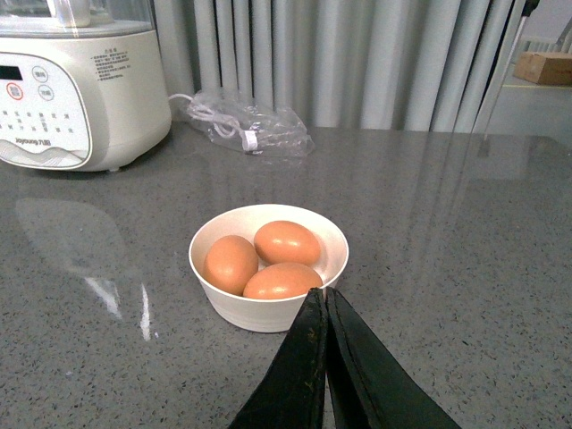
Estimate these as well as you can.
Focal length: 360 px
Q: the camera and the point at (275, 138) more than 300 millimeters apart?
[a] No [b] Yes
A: b
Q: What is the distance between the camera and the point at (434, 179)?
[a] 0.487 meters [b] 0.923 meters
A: a
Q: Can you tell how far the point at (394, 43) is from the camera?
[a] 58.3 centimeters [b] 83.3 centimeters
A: a
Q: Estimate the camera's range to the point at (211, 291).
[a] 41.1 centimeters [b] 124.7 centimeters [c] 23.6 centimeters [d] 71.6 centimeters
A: c
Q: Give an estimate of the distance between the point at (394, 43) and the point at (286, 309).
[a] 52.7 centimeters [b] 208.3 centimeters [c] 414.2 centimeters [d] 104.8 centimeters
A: a
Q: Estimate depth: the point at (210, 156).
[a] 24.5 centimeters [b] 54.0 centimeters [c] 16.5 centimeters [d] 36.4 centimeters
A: b
